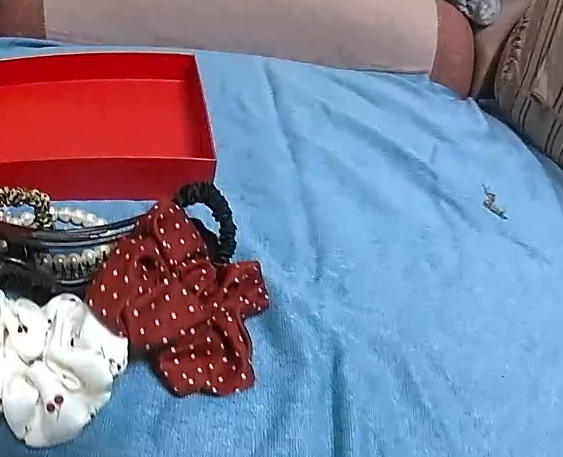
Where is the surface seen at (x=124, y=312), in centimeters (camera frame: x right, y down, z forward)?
(-5.9, 3.1, 15.7)

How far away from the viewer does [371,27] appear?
26.38 inches

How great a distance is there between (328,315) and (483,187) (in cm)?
30.2

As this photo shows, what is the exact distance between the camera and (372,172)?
402 mm

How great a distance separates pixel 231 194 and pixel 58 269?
154 mm

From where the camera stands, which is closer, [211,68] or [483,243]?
[483,243]

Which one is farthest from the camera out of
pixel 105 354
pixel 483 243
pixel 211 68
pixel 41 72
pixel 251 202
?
pixel 211 68

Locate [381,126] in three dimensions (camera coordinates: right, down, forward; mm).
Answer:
(116, -119, 491)

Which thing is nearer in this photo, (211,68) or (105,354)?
(105,354)

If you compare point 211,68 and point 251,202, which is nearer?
point 251,202

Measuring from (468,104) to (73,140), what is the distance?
2.040 feet

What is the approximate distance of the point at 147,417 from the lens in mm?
171

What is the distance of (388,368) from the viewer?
22.8 centimetres

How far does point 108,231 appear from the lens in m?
0.205

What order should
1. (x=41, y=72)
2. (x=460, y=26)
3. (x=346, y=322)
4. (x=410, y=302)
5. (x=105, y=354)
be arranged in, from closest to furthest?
(x=105, y=354) < (x=346, y=322) < (x=410, y=302) < (x=41, y=72) < (x=460, y=26)

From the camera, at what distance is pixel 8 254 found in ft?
0.630

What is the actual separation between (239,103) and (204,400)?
1.140 ft

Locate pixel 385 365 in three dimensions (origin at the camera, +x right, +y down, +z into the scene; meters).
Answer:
(0.058, 0.071, 0.229)

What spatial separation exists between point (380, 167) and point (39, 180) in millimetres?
292

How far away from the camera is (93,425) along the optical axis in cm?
16.1

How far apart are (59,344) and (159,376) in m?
0.052

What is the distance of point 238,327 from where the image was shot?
0.660ft

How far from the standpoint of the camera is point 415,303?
0.911ft
